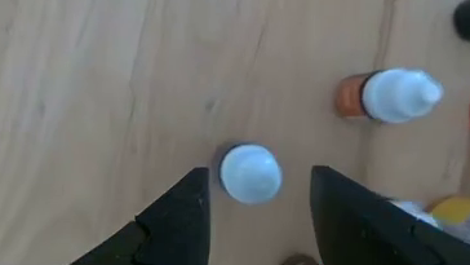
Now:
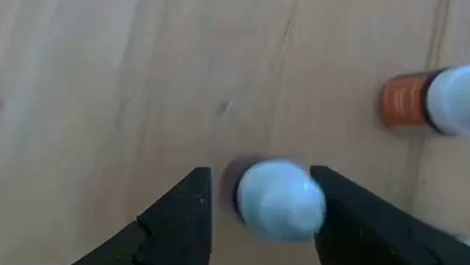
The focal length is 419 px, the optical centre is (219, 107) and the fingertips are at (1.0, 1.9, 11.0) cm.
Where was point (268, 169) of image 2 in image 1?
[240, 151]
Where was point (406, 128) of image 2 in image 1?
[353, 117]
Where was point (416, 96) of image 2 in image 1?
[356, 93]
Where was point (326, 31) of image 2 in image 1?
[291, 42]
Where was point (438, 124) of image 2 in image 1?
[371, 114]
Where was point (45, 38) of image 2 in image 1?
[73, 55]
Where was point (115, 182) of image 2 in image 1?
[130, 167]
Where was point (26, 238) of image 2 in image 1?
[64, 212]
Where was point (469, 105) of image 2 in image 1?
[388, 101]
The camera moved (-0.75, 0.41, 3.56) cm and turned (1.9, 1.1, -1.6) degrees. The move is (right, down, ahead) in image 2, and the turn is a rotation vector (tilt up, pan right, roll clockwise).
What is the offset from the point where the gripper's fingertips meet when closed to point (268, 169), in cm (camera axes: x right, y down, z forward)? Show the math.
Match in image 1: (240, 151)
Lens distortion: small
Corrected for the turn = (240, 151) rotated by (-1.9, -1.1, 1.6) degrees = (231, 166)
Disparity in x = 231 - 268 = -37 px
Pixels from centre = 231 - 219 = 12 px
Depth = (focal length * move right - pixels from centre * move ahead) / disparity = (419 * (-0.75) - 12 * 3.56) / (-37) = (-314.25 - 42.72) / (-37) = -356.97 / (-37) = 9.6 cm
Right of the camera = (x - centre x) * depth / focal length = (268 - 219) * 9.6 / 419 = 1.1 cm
Down from the camera = (y - centre y) * depth / focal length = (169 - 107) * 9.6 / 419 = 1.4 cm
From the fingertips = (right, down, depth) - fingertips = (1.1, 1.4, 9.6) - (1.0, 1.9, 11.0) = (0.1, -0.5, -1.4) cm
Is that point where the fingertips would close? yes
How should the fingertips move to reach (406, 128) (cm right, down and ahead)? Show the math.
Match in image 1: (353, 117)
Lens distortion: small
Corrected for the turn = (353, 117) rotated by (-1.9, -1.1, 1.6) degrees = (344, 134)
Disparity in x = 344 - 406 = -62 px
Pixels from centre = 344 - 219 = 125 px
Depth = (focal length * move right - pixels from centre * move ahead) / disparity = (419 * (-0.75) - 125 * 3.56) / (-62) = (-314.25 - 445) / (-62) = -759.25 / (-62) = 12.2 cm
Right of the camera = (x - centre x) * depth / focal length = (406 - 219) * 12.2 / 419 = 5.4 cm
Down from the camera = (y - centre y) * depth / focal length = (128 - 107) * 12.2 / 419 = 0.6 cm
From the fingertips = (right, down, depth) - fingertips = (5.4, 0.6, 12.2) - (1.0, 1.9, 11.0) = (4.4, -1.3, 1.2) cm
Is that point where the fingertips would close? no
